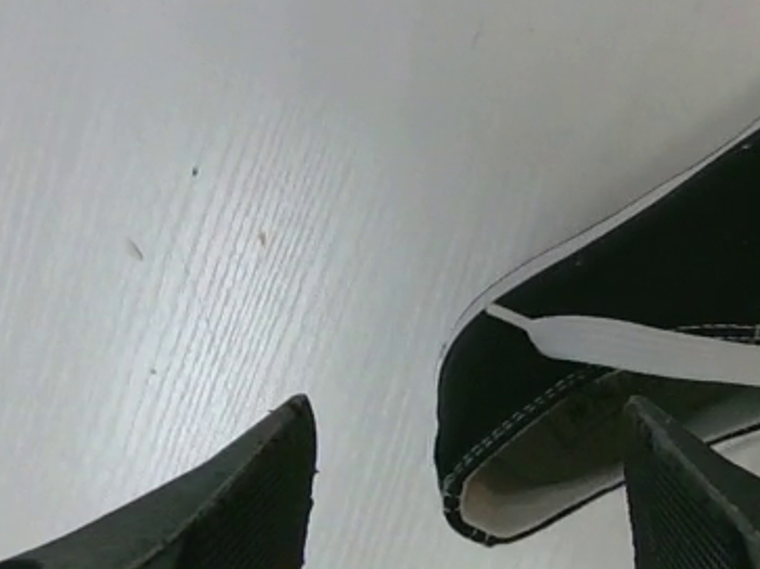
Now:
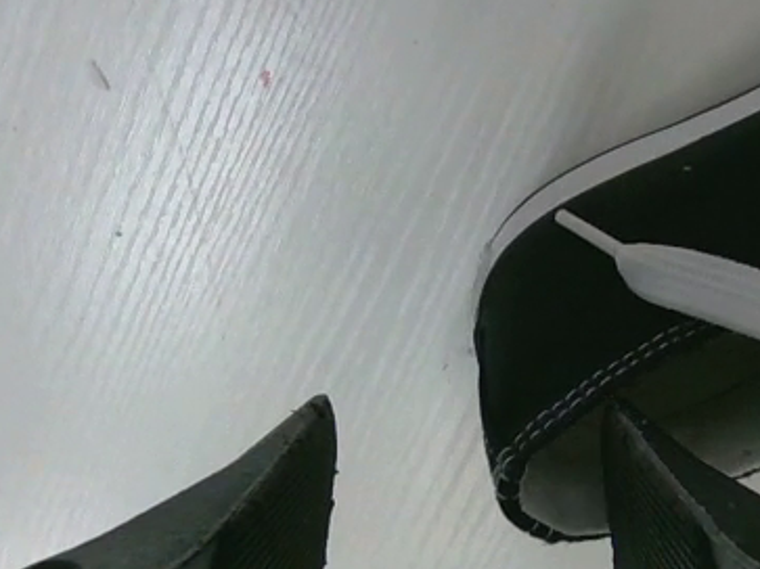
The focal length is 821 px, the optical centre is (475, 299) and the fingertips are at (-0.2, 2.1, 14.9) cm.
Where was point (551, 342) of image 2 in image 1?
[482, 405]
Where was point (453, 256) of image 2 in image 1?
[421, 363]
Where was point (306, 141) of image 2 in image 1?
[297, 282]
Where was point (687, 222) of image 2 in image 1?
[578, 299]
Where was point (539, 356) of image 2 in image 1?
[473, 416]
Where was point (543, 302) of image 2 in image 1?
[476, 378]
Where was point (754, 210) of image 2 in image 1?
[622, 289]
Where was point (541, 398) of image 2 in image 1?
[475, 437]
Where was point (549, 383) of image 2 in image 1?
[481, 426]
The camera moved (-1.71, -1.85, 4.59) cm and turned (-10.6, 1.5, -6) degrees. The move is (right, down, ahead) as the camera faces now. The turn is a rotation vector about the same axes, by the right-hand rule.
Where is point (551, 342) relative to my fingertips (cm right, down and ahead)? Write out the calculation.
In image 1: (482, 405)
Lens distortion: small
Corrected for the turn = (482, 405) rotated by (10.6, -1.5, 6) degrees = (457, 252)
Parallax in x = 457 - 551 = -94 px
Pixels from centre = 457 - 475 = -18 px
Depth = (focal length * move right - pixels from centre * move ahead) / parallax = (821 * (-1.71) - (-18) * 4.59) / (-94) = (-1403.91 - (-82.62)) / (-94) = -1321.29 / (-94) = 14.1 cm
Right of the camera = (x - centre x) * depth / focal length = (551 - 475) * 14.1 / 821 = 1.3 cm
Down from the camera = (y - centre y) * depth / focal length = (342 - 299) * 14.1 / 821 = 0.7 cm
From the fingertips = (right, down, depth) - fingertips = (1.3, 0.7, 14.1) - (-0.2, 2.1, 14.9) = (1.5, -1.4, -0.8) cm
Between the fingers? maybe
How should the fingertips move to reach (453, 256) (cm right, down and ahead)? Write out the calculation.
In image 1: (421, 363)
Lens distortion: small
Corrected for the turn = (421, 363) rotated by (10.6, -1.5, 6) degrees = (401, 204)
Parallax in x = 401 - 453 = -52 px
Pixels from centre = 401 - 475 = -74 px
Depth = (focal length * move right - pixels from centre * move ahead) / parallax = (821 * (-1.71) - (-74) * 4.59) / (-52) = (-1403.91 - (-339.66)) / (-52) = -1064.25 / (-52) = 20.5 cm
Right of the camera = (x - centre x) * depth / focal length = (453 - 475) * 20.5 / 821 = -0.5 cm
Down from the camera = (y - centre y) * depth / focal length = (256 - 299) * 20.5 / 821 = -1.1 cm
From the fingertips = (right, down, depth) - fingertips = (-0.5, -1.1, 20.5) - (-0.2, 2.1, 14.9) = (-0.3, -3.2, 5.6) cm
Between the fingers? no
